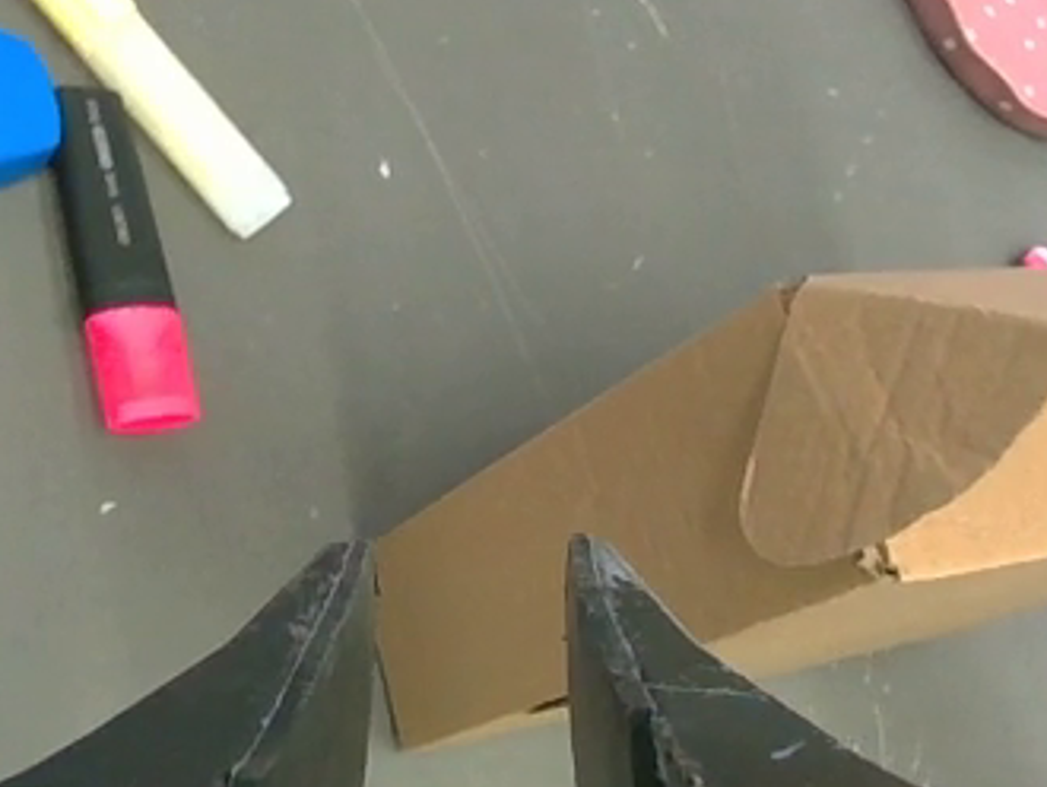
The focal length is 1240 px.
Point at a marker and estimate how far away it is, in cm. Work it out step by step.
Position in the image: (134, 331)
Endpoints: (85, 88), (154, 434)
Apparent size = √((154 - 85)² + (434 - 88)²) = 353 px
True size ≈ 10.5 cm
Distance from the camera = focal length · true size / apparent size = 1240 · 10.5 / 353 = 36.9 cm
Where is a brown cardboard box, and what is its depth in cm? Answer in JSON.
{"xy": [889, 458], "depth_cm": 22.1}
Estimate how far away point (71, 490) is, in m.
0.334
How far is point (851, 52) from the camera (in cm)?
62.0
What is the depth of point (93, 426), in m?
0.343
